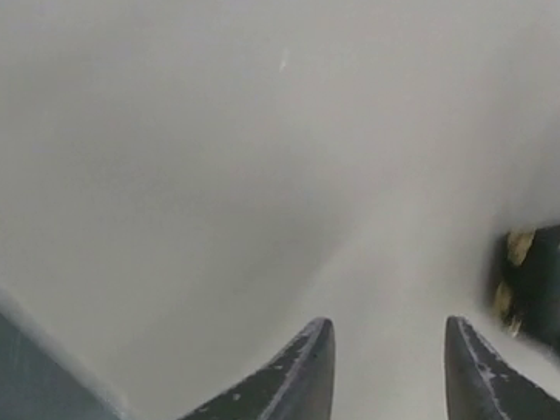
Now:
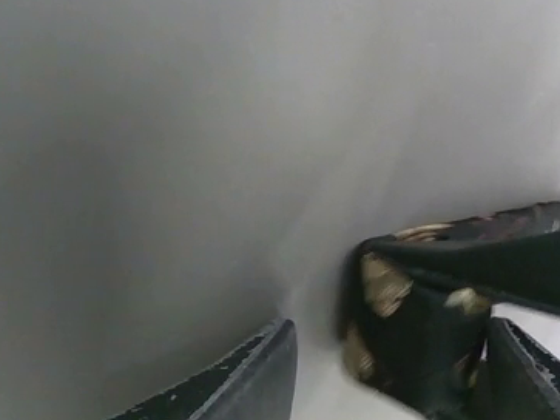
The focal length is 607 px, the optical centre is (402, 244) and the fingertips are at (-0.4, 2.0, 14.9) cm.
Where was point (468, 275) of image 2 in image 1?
out of view
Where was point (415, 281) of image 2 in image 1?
[536, 235]
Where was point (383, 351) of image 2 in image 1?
[516, 294]
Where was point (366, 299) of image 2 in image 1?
[508, 255]
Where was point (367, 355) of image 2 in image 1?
[509, 296]
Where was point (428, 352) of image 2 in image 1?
[545, 287]
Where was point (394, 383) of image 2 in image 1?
[525, 315]
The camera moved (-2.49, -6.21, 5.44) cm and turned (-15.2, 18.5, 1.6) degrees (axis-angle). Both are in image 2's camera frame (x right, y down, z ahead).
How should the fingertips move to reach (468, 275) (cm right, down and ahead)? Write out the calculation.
Same point in image 1: out of view, so can't triangulate
Depth by eye ≈ 14.7 cm
Right of the camera = (x − centre x) × depth ÷ focal length = (468 − 402) × 14.7 ÷ 607 = 1.6 cm
Down from the camera = (y − centre y) × depth ÷ focal length = (275 − 244) × 14.7 ÷ 607 = 0.8 cm
Offset = (right, down, depth) − fingertips = (1.6, 0.8, 14.7) − (-0.4, 2.0, 14.9) = (2.0, -1.2, -0.2) cm
Between the fingers? maybe
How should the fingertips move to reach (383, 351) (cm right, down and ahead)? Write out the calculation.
Same point in image 1: (516, 294)
Lens distortion: small
Without the rotation = (516, 294) rotated by (15.2, -18.5, -1.6) degrees = (316, 130)
Shift in y = 130 − 351 = -221 px
Pixels from centre = 130 − 244 = -114 px
Depth = (focal length × move down − pixels from centre × move ahead) ÷ shift = (607 × (-6.21) − (-114) × 5.44) ÷ (-221) = (-3769.47 − (-620.16)) ÷ (-221) = -3149.31 ÷ (-221) = 14.3 cm
Right of the camera = (x − centre x) × depth ÷ focal length = (383 − 402) × 14.3 ÷ 607 = -0.4 cm
Down from the camera = (y − centre y) × depth ÷ focal length = (351 − 244) × 14.3 ÷ 607 = 2.5 cm
Offset = (right, down, depth) − fingertips = (-0.4, 2.5, 14.3) − (-0.4, 2.0, 14.9) = (0.0, 0.5, -0.6) cm
Between the fingers? yes
